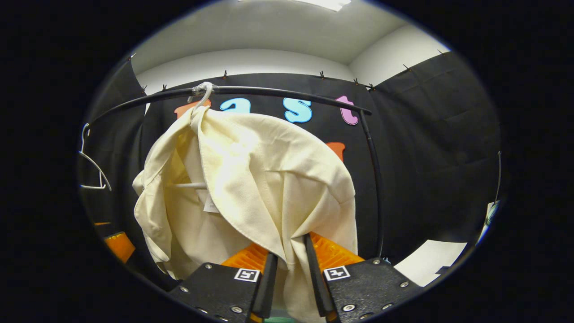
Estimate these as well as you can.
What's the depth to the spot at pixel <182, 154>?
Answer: 16 cm
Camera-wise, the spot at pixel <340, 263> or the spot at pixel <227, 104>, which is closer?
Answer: The spot at pixel <340, 263>
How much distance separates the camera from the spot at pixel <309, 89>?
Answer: 102 cm
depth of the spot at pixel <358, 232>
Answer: 88 cm
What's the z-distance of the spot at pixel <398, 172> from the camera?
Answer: 106 cm
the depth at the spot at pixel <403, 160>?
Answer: 103 cm
